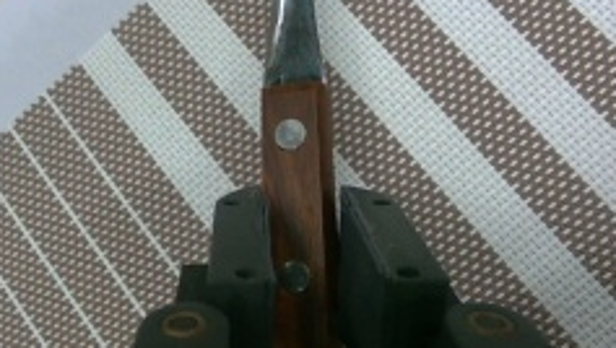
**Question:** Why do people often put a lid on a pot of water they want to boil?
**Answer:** To trap heat so it boils faster.

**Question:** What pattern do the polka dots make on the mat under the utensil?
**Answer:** The mat has stripes, not polka dots.

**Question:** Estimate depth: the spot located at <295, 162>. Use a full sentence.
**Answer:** The image puts the spot located at <295, 162> at a depth of 10.1 centimetres.

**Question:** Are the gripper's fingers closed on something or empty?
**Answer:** They are closed around a brown handle.

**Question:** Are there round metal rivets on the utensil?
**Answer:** Yes, two round rivets can be seen on it.

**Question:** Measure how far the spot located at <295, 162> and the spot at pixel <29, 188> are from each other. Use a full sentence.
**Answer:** The actual distance between the spot located at <295, 162> and the spot at pixel <29, 188> is close to 8.3 centimetres.

